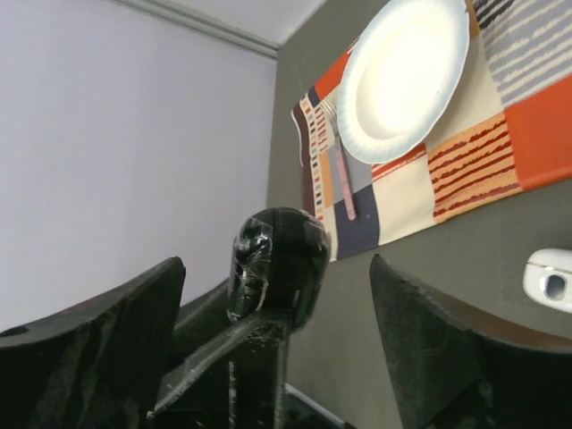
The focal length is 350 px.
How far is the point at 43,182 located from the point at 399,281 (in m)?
0.701

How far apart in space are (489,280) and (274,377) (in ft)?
0.849

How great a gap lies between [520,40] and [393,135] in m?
0.151

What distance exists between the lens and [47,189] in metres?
0.627

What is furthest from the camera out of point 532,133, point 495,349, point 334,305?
point 334,305

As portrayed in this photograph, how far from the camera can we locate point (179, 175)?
742mm

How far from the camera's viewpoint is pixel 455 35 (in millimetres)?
349

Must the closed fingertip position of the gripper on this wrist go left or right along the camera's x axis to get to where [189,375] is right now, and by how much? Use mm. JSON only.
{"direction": "left", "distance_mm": 39}

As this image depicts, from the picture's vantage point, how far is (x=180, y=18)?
75.0 centimetres

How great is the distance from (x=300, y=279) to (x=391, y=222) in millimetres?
333

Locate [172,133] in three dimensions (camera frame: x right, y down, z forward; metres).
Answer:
(-0.240, -0.178, 0.742)

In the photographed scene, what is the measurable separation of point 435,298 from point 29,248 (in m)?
0.707

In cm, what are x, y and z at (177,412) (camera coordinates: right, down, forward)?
(-5.3, 9.4, 16.8)

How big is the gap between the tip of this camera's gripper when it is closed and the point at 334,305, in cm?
40.0

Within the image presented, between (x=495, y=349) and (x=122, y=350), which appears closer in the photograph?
(x=495, y=349)

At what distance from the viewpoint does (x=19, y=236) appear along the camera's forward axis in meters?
0.600

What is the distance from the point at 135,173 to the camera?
70.0cm

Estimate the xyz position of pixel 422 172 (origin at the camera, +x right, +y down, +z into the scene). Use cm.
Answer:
(15.9, -5.3, 40.7)

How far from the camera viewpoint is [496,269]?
0.323m

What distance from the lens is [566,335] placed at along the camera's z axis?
0.270 m

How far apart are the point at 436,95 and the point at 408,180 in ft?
0.334

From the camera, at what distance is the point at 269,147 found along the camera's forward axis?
80.2 centimetres

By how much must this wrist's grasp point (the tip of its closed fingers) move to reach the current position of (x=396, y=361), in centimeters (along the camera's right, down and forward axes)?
(4.1, 2.8, -3.2)

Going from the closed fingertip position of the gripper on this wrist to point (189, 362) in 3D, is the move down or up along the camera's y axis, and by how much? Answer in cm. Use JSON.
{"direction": "down", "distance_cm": 4.5}

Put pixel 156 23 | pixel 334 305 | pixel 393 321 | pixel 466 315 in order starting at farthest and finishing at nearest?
pixel 156 23 → pixel 334 305 → pixel 393 321 → pixel 466 315

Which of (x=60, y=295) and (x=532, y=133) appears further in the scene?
(x=60, y=295)
